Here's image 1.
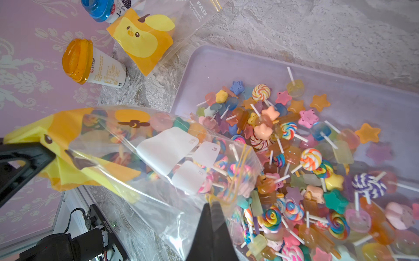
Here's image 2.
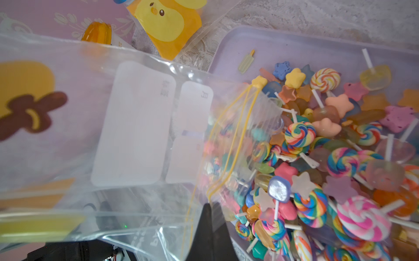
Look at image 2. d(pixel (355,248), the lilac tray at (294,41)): 8 inches
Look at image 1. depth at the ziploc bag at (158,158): 5 inches
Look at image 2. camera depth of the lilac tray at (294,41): 8 inches
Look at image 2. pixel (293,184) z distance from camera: 5 inches
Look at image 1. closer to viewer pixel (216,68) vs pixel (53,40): pixel (216,68)
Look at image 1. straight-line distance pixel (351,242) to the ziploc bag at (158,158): 9 inches
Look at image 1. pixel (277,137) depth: 8 inches
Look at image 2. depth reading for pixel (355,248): 4 inches
